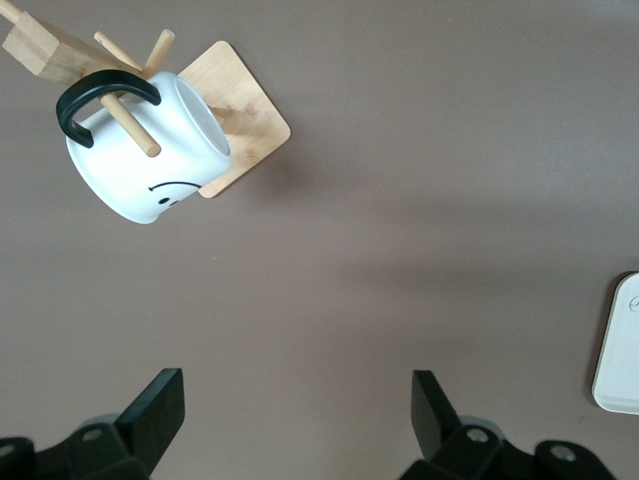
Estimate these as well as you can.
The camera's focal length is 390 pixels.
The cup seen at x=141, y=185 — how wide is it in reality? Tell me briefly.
10.3 cm, roughly.
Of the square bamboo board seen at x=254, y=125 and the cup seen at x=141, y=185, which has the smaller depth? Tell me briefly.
Looks like the cup.
